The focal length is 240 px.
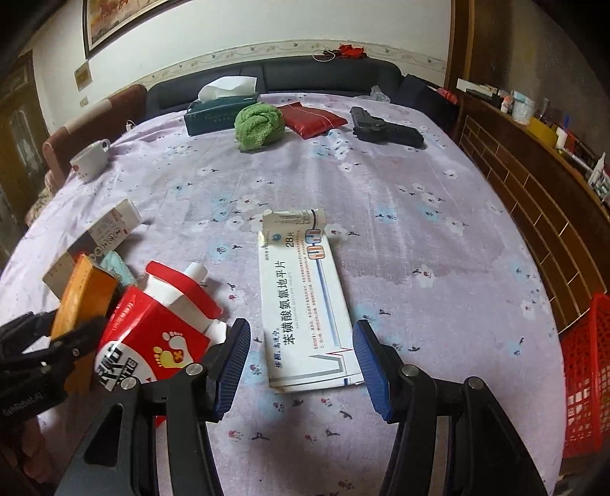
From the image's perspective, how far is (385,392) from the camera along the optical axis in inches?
2.70

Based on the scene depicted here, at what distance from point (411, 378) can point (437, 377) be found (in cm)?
7.0

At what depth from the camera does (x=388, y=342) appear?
13.4 centimetres

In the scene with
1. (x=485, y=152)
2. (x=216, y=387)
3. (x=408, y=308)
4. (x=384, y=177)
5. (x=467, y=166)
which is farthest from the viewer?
(x=485, y=152)

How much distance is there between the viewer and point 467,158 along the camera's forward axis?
0.294m

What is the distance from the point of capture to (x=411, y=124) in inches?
14.72

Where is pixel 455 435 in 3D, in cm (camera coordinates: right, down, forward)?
(5.2, 5.8, 5.0)

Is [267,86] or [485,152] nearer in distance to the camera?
[485,152]

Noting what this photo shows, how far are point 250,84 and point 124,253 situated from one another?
0.356m

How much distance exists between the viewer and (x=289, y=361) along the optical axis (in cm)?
11.8

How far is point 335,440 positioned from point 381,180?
242mm

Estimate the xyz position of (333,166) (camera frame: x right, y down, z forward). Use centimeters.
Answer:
(3.8, -11.4, 25.8)

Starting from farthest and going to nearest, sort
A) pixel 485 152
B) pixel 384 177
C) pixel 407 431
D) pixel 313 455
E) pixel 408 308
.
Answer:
pixel 485 152
pixel 384 177
pixel 408 308
pixel 313 455
pixel 407 431

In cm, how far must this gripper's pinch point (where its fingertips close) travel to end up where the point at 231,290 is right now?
6.1

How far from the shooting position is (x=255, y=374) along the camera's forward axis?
0.409ft

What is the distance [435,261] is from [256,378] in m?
0.160

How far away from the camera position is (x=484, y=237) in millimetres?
182

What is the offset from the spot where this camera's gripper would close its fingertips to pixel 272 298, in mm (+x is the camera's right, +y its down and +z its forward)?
(-19, -15, 13)

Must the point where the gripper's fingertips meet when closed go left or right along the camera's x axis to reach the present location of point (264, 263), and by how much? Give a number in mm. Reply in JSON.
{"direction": "left", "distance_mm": 26}

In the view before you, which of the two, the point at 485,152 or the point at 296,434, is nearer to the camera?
the point at 296,434

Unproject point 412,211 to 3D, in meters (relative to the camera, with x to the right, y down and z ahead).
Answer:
(0.110, -0.051, 0.207)

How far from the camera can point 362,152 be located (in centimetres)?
28.4

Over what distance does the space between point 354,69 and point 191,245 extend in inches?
55.11

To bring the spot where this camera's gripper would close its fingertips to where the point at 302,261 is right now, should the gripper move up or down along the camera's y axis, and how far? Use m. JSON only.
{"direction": "up", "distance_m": 0.038}

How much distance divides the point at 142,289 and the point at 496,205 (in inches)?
14.68

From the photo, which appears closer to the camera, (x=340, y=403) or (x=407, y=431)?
(x=407, y=431)

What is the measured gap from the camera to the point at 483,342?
0.402 feet
